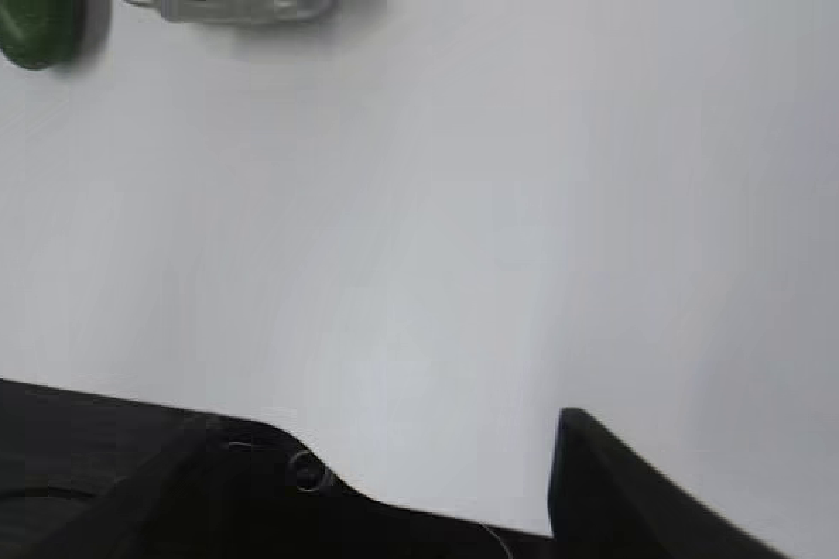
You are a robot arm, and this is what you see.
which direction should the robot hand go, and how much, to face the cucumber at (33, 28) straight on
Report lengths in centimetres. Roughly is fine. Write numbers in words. Left by fifteen centimetres; up by six centimetres
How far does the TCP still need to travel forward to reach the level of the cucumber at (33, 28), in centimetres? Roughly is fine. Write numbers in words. Twenty-four centimetres
